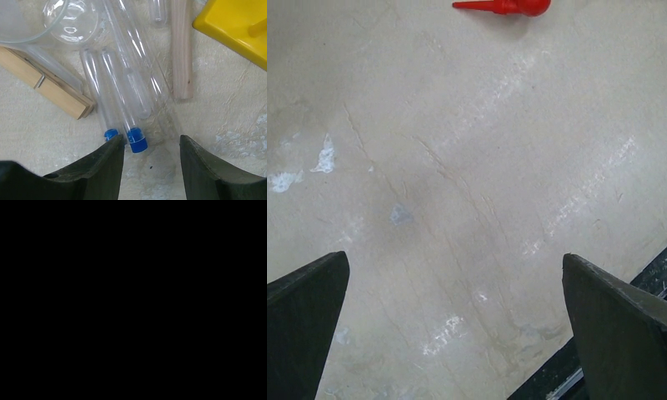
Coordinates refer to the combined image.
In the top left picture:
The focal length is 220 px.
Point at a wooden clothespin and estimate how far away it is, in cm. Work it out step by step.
Location: (34, 74)
Edges: (24, 82), (37, 63)
Apparent size = √((37 − 24)² + (82 − 63)²) = 23 px
True size ≈ 1.7 cm
Depth = focal length × true size ÷ apparent size = 220 × 1.7 ÷ 23 = 16.3 cm
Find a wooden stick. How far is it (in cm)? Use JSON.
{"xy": [182, 29], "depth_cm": 16.4}
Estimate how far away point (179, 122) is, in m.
0.174
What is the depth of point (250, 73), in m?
0.169
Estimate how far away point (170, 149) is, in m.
0.176
